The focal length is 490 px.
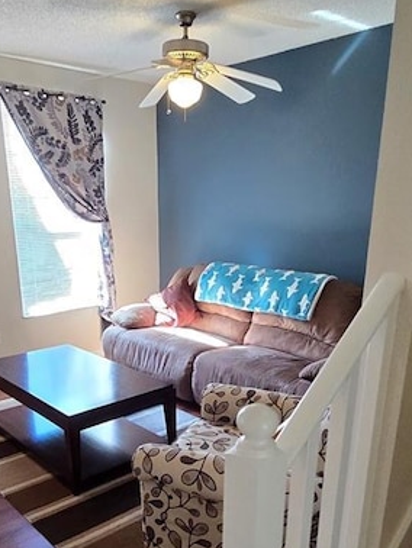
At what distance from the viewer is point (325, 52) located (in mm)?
3989

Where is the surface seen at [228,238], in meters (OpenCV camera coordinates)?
(0.20, -0.26, 4.74)

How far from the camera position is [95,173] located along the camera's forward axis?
4686 millimetres

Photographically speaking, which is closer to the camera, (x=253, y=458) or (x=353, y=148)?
(x=253, y=458)

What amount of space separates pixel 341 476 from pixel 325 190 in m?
3.17

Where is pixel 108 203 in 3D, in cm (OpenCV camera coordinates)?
(-95, -60, 491)

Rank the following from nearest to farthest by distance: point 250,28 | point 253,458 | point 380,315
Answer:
point 253,458 < point 380,315 < point 250,28

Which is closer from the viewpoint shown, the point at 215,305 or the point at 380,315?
the point at 380,315

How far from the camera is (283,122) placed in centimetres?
425

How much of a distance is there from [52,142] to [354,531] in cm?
404

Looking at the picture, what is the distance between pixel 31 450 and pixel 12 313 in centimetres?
172

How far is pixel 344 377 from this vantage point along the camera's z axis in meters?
1.02

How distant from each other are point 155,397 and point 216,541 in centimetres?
117

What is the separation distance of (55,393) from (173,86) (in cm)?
184

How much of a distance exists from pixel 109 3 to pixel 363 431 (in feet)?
9.34

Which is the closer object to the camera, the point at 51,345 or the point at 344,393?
the point at 344,393

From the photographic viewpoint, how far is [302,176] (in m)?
4.15

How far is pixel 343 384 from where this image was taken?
3.42 ft

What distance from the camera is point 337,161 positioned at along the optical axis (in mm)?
3936

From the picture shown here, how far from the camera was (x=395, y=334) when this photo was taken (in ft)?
3.69

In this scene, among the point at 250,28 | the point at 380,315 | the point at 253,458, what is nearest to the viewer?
the point at 253,458

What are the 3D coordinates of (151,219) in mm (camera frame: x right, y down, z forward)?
(-575, -487, 5293)

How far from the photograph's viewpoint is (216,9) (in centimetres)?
327
